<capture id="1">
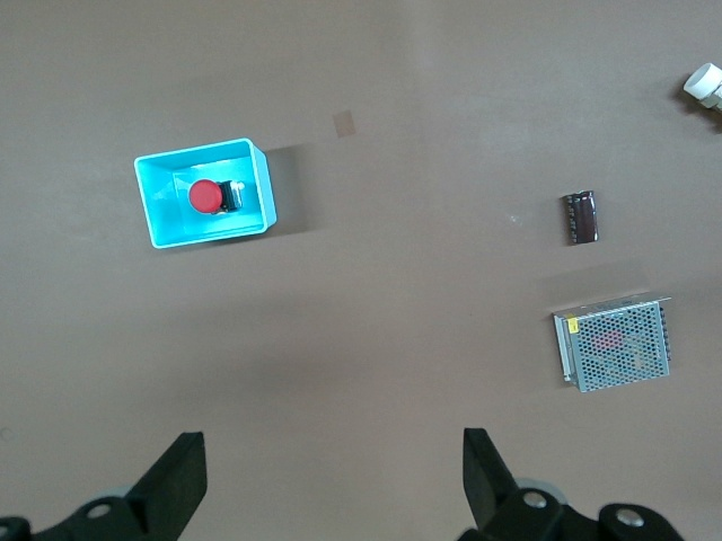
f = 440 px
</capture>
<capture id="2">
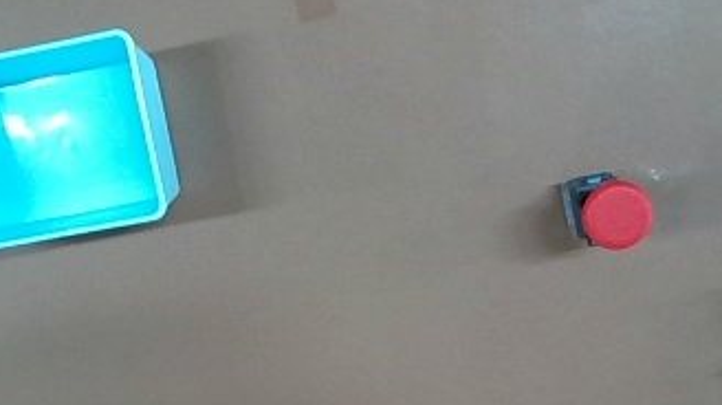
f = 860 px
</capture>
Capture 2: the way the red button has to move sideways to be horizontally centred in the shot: left.
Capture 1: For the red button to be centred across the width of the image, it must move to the right.
